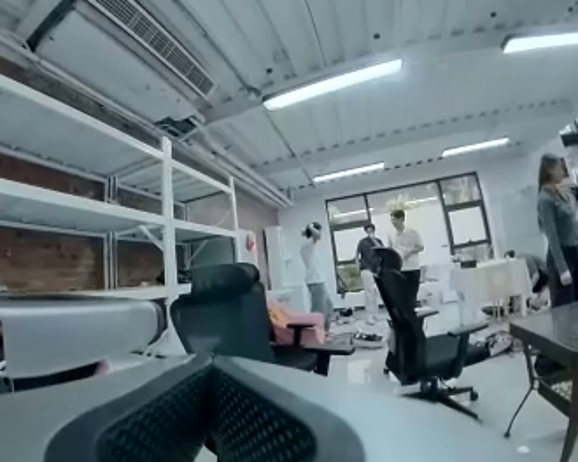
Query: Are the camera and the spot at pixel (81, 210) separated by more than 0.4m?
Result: Yes
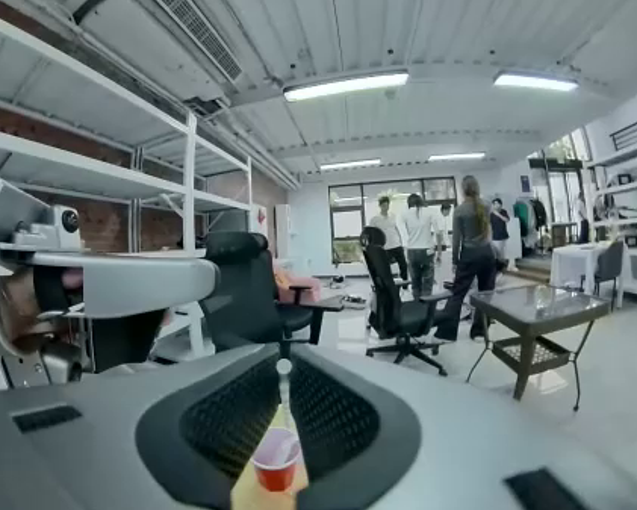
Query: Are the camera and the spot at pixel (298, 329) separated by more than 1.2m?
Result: Yes
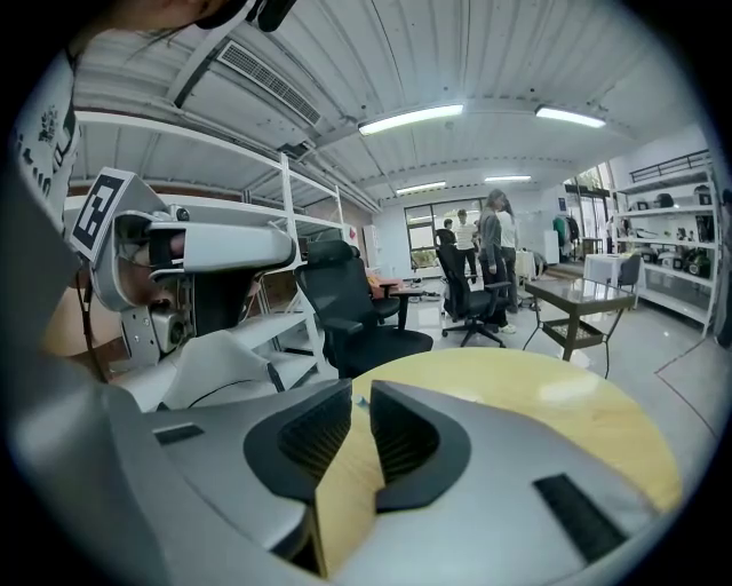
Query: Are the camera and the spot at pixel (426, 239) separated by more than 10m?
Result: No
